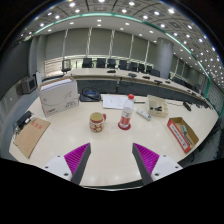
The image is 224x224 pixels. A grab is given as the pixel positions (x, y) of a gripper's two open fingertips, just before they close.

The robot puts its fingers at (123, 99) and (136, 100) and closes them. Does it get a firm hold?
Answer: Yes

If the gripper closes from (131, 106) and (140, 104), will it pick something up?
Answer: No

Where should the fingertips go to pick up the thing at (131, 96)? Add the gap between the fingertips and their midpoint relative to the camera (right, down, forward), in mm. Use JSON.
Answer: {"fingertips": [[124, 99], [135, 100]], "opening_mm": 65, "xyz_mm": [99, -64, 478]}

